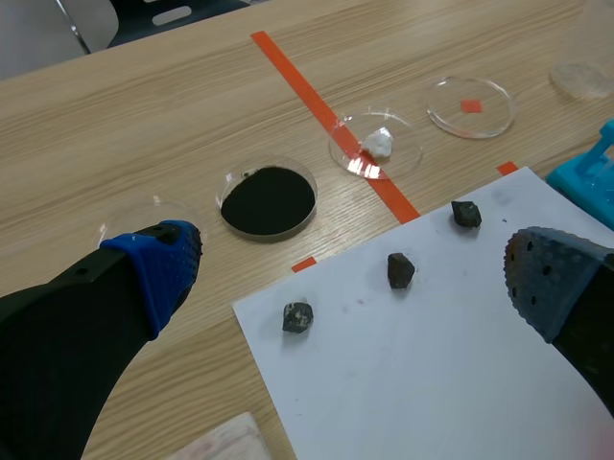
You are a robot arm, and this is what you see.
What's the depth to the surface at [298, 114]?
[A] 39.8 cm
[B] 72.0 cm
A
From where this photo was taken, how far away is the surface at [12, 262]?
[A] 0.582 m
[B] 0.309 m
B
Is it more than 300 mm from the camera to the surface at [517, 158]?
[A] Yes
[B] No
A
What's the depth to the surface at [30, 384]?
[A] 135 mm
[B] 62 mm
B
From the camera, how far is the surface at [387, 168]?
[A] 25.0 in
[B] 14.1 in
B
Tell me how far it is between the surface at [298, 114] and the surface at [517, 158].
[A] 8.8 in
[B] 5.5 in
A
